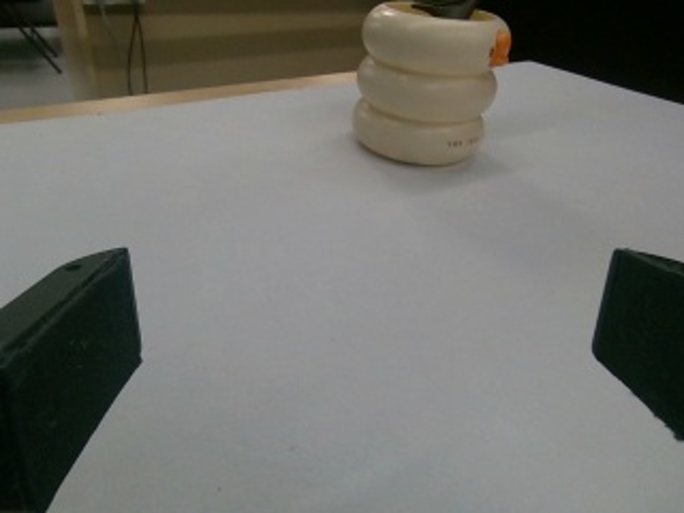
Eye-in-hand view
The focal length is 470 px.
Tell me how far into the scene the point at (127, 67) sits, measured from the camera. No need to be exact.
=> 139 cm
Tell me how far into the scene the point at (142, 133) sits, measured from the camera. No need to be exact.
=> 36 cm
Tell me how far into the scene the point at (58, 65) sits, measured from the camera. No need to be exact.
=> 270 cm
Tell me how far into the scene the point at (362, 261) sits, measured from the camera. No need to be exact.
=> 25 cm
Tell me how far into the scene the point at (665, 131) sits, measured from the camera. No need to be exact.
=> 48 cm
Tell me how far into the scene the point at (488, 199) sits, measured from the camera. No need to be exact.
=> 32 cm
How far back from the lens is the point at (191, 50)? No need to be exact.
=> 145 cm
